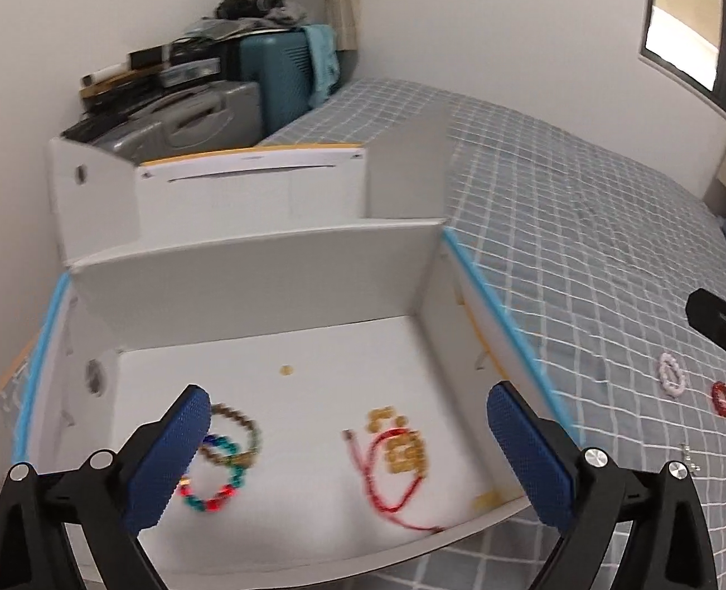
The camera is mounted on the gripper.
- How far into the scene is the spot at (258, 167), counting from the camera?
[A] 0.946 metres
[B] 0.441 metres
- [B] 0.441 metres
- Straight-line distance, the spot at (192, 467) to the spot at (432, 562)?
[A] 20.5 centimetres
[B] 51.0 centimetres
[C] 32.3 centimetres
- [A] 20.5 centimetres
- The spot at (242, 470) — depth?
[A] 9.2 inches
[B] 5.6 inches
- [A] 9.2 inches
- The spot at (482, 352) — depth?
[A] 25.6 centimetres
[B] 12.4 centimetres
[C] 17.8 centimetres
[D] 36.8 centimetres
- [A] 25.6 centimetres
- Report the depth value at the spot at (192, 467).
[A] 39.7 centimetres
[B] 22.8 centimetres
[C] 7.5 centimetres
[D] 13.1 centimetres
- [B] 22.8 centimetres
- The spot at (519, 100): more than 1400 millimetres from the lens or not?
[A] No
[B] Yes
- [A] No
